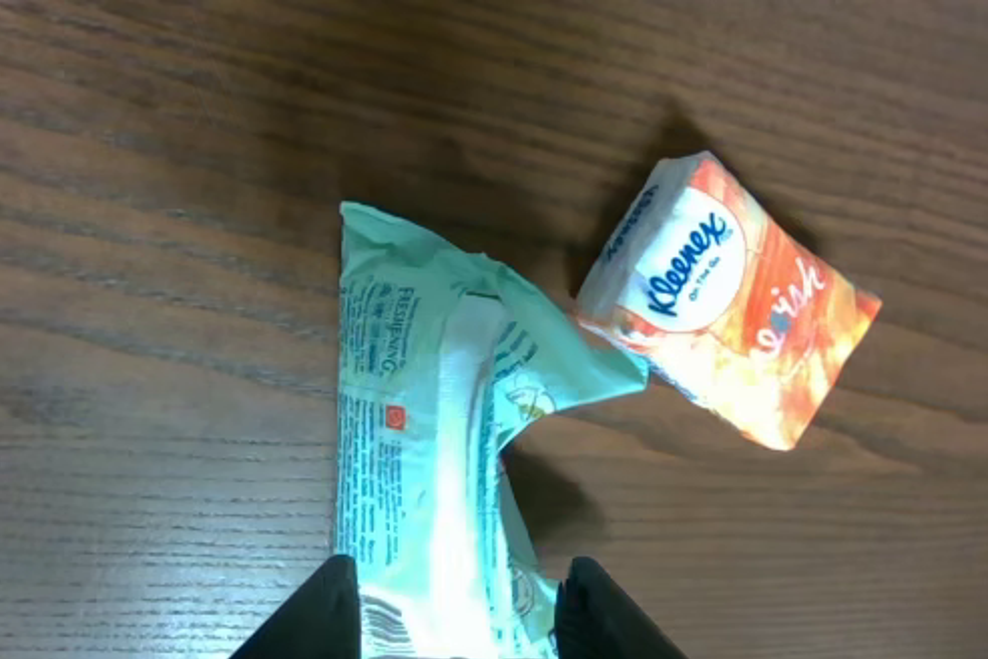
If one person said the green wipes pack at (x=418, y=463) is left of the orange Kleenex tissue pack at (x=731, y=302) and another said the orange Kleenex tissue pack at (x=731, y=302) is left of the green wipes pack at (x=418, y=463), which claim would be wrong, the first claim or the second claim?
the second claim
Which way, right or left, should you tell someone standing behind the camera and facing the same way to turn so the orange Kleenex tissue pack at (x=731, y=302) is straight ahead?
right
